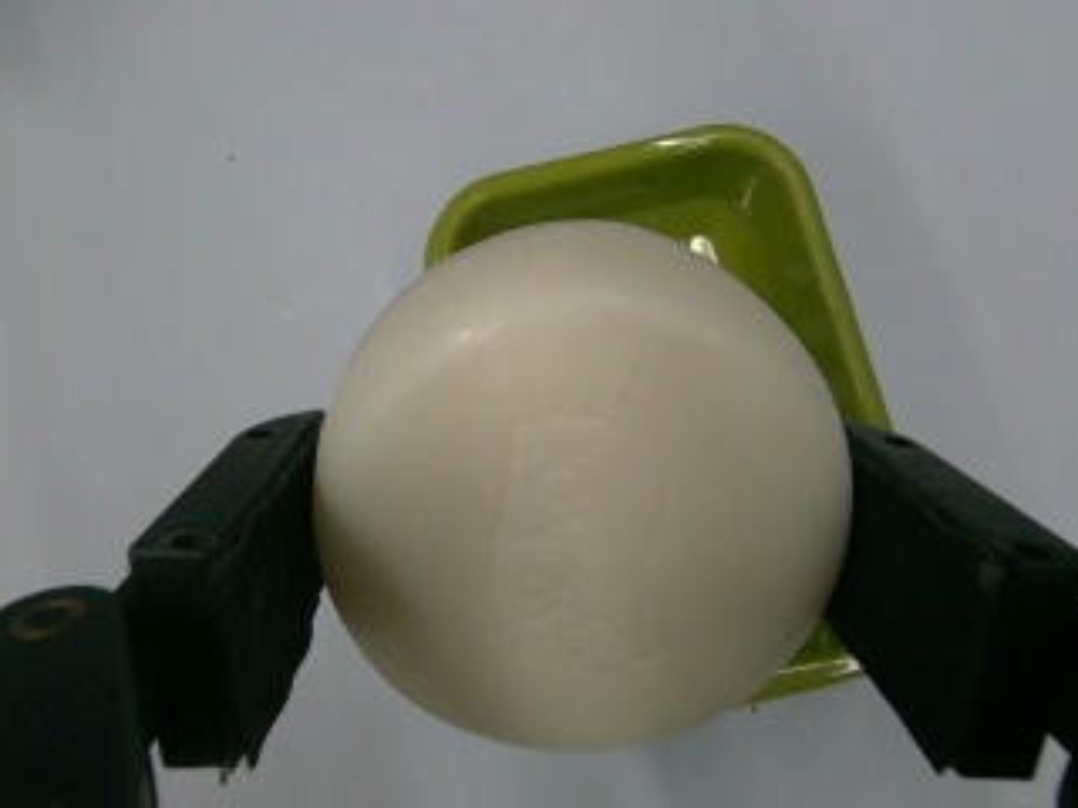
To grasp the round cream soap bar, the gripper must open about 5.9 cm.
The round cream soap bar is at a depth of 7.5 cm.
The estimated depth of the green dish from the camera is 18.3 cm.
